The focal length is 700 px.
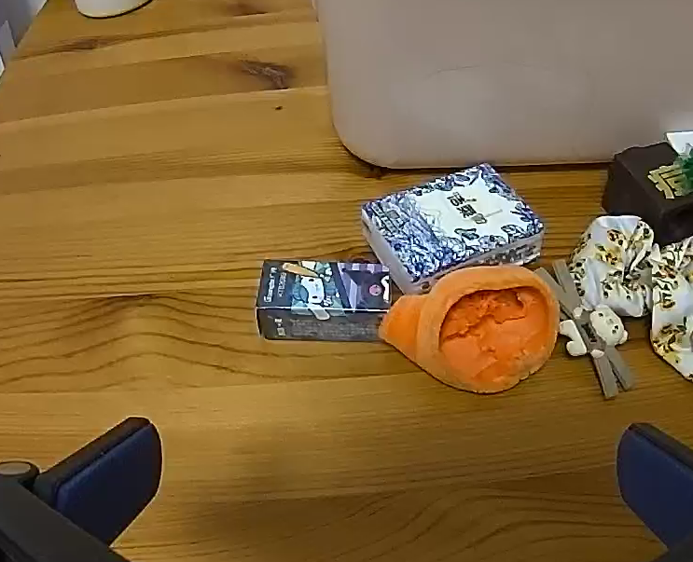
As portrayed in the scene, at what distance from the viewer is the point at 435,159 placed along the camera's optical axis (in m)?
0.314

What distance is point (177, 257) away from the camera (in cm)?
30.1

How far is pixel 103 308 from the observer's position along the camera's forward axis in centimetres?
28.5

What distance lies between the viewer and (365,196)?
1.048 ft

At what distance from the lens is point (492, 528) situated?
0.703ft

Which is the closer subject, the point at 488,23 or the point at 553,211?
the point at 488,23

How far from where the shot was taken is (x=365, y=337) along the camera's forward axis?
0.262m

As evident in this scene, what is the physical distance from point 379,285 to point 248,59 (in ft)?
0.699

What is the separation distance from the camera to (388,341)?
248mm

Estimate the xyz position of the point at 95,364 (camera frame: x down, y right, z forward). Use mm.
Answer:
(34, -101, 265)

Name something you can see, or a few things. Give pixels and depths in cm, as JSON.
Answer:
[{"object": "blue-white box", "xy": [451, 220], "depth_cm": 27.6}, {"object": "orange plush pouch", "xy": [479, 327], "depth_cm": 25.3}, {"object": "beige bin", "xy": [577, 24], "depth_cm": 25.0}, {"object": "floral scrunchie", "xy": [671, 290], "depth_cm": 24.4}]

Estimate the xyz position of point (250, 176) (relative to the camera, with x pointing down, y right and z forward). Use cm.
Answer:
(-5.0, -4.7, 33.2)

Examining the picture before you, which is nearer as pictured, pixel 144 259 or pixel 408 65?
pixel 408 65

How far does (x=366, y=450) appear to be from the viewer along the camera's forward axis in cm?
23.7

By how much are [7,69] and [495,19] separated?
34.2 centimetres

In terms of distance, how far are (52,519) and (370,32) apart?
225mm

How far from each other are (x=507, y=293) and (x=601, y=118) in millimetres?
101

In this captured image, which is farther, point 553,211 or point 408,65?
point 553,211
